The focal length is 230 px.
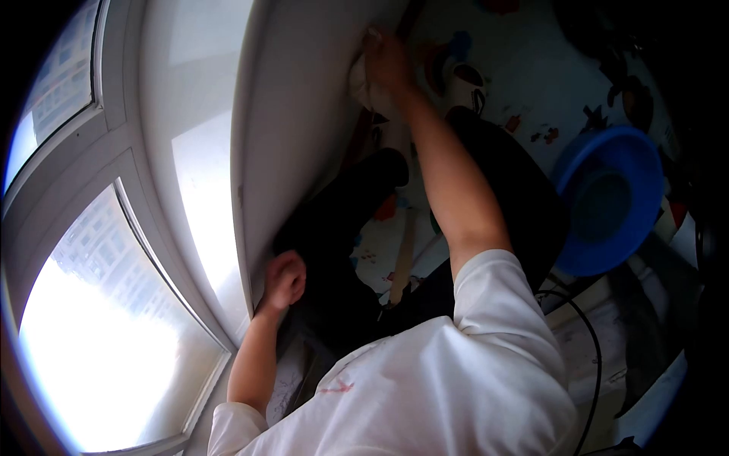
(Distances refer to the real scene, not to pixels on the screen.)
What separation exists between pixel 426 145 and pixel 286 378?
1.134 meters

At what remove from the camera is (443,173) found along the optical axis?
0.266 meters

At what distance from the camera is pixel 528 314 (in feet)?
0.516

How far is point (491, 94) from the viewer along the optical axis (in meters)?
0.506

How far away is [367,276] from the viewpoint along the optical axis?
1.148 meters

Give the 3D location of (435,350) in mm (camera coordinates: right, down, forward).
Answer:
(70, 112, 190)

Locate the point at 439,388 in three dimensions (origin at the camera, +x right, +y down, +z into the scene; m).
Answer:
(0.065, 0.130, 0.153)

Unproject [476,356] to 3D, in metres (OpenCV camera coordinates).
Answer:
(0.095, 0.102, 0.153)

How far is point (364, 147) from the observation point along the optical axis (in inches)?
29.02

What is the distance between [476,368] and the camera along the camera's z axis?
5.73 inches

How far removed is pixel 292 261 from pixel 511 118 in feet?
2.258

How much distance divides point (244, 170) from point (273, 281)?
0.739ft

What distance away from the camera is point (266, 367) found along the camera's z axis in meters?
0.325

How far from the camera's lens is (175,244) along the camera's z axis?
0.255 m

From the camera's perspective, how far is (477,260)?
21.6 centimetres
